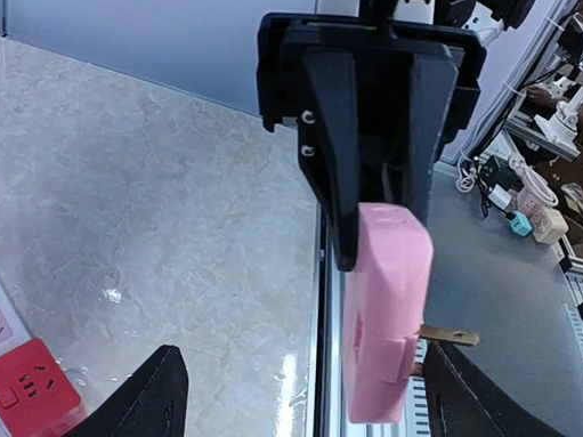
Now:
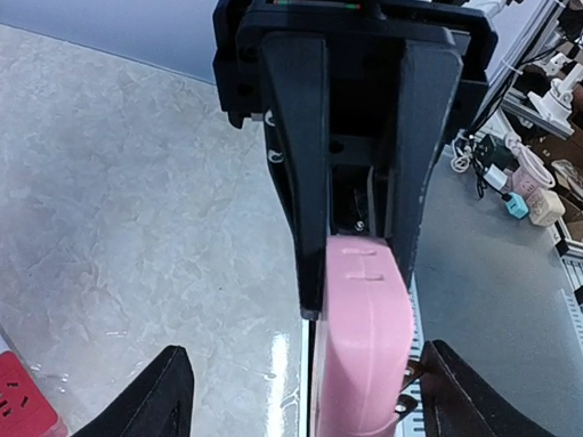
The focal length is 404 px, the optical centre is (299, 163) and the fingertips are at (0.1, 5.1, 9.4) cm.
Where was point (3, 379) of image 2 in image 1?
[31, 363]
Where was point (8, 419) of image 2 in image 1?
[33, 399]
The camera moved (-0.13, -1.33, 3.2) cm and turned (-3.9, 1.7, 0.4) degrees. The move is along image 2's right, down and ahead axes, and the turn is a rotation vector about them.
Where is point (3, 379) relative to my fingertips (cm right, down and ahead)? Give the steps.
Same point in image 1: (31, 363)
Lens distortion: too large to triangulate
Depth by eye ≈ 18.2 cm
Right of the camera ≈ -18.8 cm
Down from the camera ≈ 13.7 cm
Offset = (right, down, depth) - fingertips = (-18.8, 13.7, 18.2) - (0.1, 5.1, 9.4) = (-18.9, 8.6, 8.8) cm
Would closing now pinch that exact spot? no
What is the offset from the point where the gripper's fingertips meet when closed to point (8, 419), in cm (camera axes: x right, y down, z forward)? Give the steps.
Same point in image 1: (33, 399)
Lens distortion: too large to triangulate
Depth by eye ≈ 16.5 cm
Right of the camera ≈ -17.7 cm
Down from the camera ≈ 15.5 cm
Offset = (right, down, depth) - fingertips = (-17.7, 15.5, 16.5) - (0.1, 5.1, 9.4) = (-17.8, 10.4, 7.1) cm
Would closing now pinch that exact spot? no
